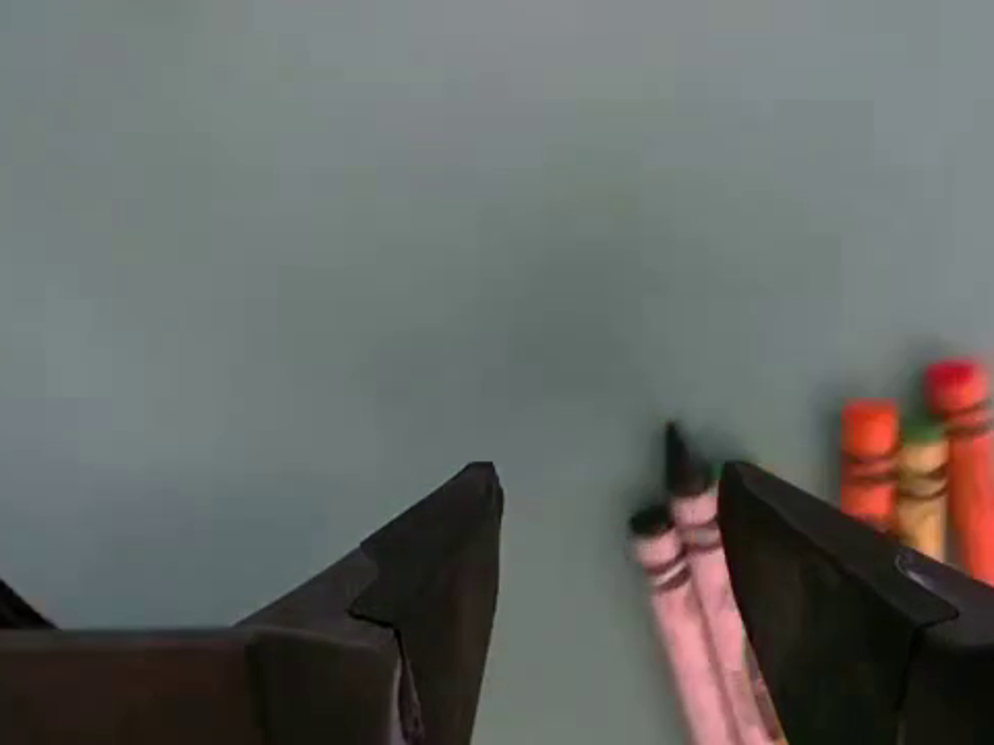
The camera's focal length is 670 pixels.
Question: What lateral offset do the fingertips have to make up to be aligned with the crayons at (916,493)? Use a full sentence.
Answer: Compared with the fingertips, the crayons at (916,493) sit off to the side by 6.2 cm to the right.

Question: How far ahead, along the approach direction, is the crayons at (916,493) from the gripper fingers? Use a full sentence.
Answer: Counting only the direction the gripper points, the crayons at (916,493) are ahead of the jaw tips by 2.0 cm.

